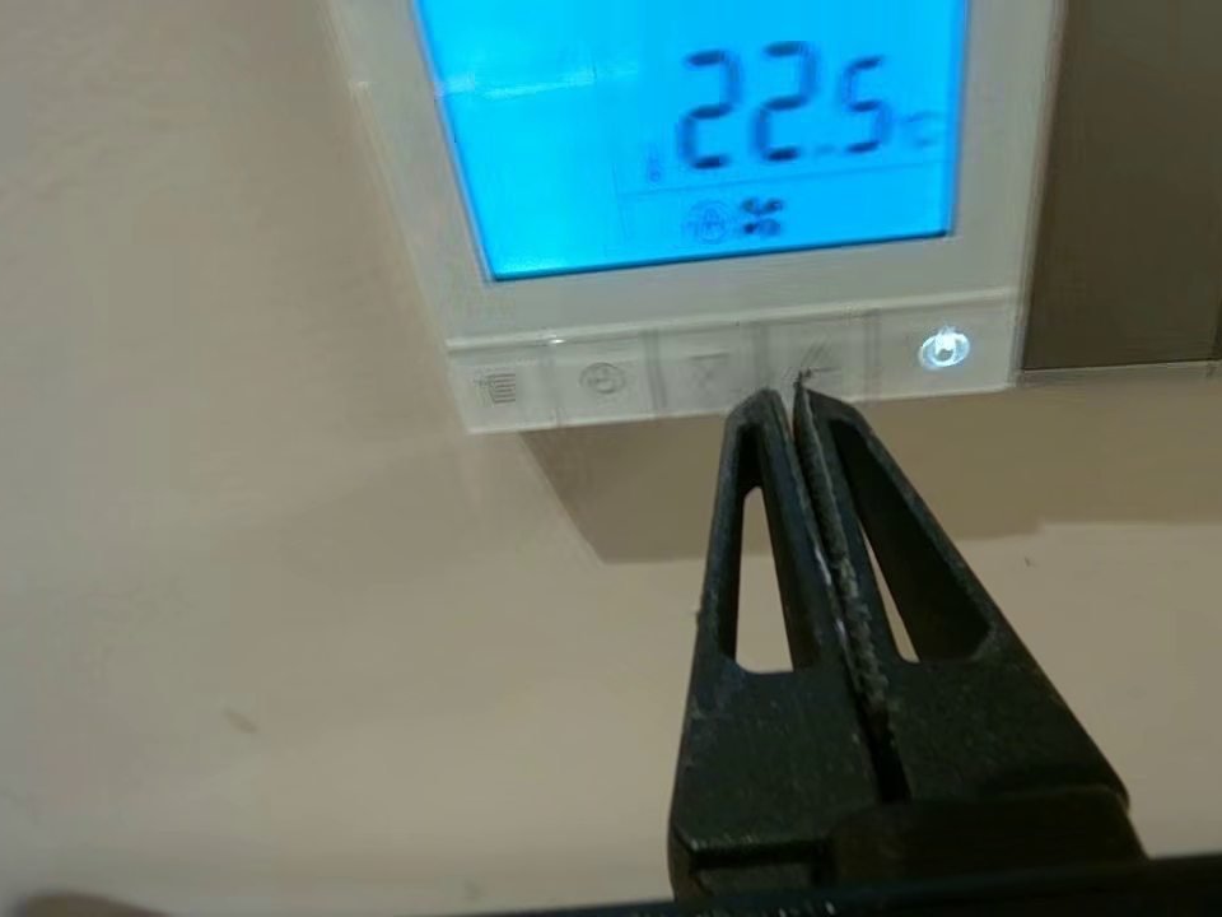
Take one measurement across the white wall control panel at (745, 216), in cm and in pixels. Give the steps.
Actual size: about 8.9 cm
Edge pixels: (396, 216), (1035, 216)
Size in pixels = 1035 - 396 = 639 px
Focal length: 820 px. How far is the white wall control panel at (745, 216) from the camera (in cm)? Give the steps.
Depth = focal length * actual size / size in pixels = 820 * 8.9 / 639 = 11.4 cm
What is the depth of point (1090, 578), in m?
0.172
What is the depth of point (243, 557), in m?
0.183
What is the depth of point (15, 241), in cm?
14.2
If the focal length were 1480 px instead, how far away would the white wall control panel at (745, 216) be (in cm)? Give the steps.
Depth = focal length * actual size / size in pixels = 1480 * 8.9 / 639 = 20.6 cm
